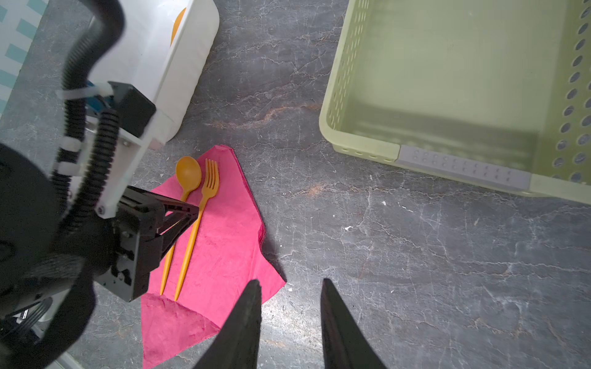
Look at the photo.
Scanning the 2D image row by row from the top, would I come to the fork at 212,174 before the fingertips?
Yep.
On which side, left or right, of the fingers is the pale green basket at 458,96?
The pale green basket at 458,96? right.
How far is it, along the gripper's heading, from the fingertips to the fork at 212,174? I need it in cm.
Around 18.9 cm forward.
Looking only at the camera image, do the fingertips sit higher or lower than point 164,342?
The fingertips are higher in the camera image.
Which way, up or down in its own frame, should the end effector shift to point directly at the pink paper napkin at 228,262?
For pointing at the pink paper napkin at 228,262, the required vertical shift in the gripper's own frame is down.
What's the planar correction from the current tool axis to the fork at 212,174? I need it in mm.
In the gripper's frame, pointing the fingers straight at the fork at 212,174 calls for a shift of 101 mm to the left and 35 mm down.
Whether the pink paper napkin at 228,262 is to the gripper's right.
nope
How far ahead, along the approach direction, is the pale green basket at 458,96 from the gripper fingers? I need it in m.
Estimated 0.173 m.
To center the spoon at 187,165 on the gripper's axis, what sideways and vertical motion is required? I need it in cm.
To center the spoon at 187,165 on the tool axis, the gripper moves 13.3 cm to the left and 2.4 cm down.
